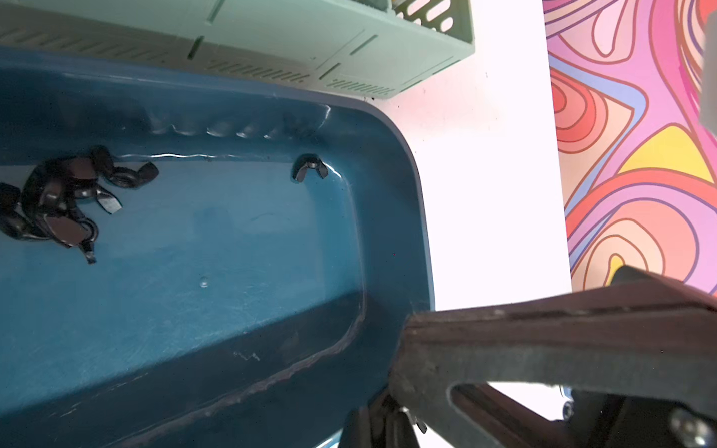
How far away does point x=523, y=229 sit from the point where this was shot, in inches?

Approx. 17.4 in

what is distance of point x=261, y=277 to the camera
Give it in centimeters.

Approx. 21.3 cm

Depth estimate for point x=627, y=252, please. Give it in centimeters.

Approx. 53.1 cm

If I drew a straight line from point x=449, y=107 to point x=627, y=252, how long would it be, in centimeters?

Approx. 42.7 cm

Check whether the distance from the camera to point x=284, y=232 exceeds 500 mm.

No

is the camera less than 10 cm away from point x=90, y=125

No

